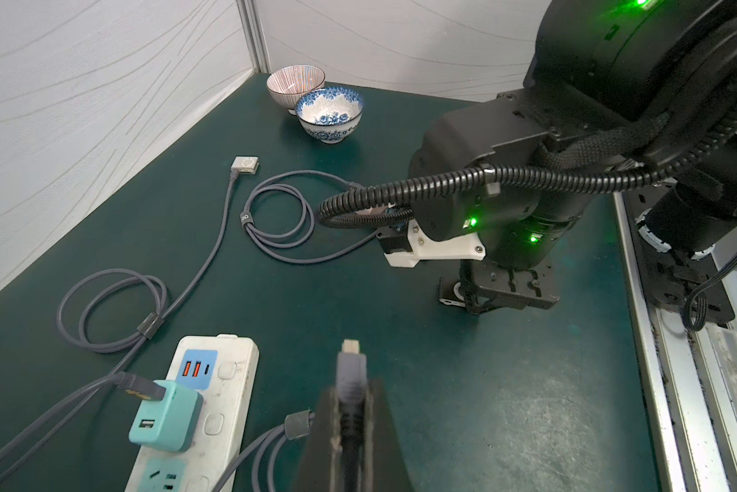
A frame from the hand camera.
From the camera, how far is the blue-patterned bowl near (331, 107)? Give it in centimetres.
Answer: It's about 56.9 centimetres away.
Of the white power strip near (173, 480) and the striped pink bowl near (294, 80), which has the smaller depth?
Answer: The white power strip is nearer the lens.
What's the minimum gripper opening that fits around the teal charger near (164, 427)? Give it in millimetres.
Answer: I'd say 46 millimetres.
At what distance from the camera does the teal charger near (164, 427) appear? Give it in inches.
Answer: Approximately 8.9 inches.
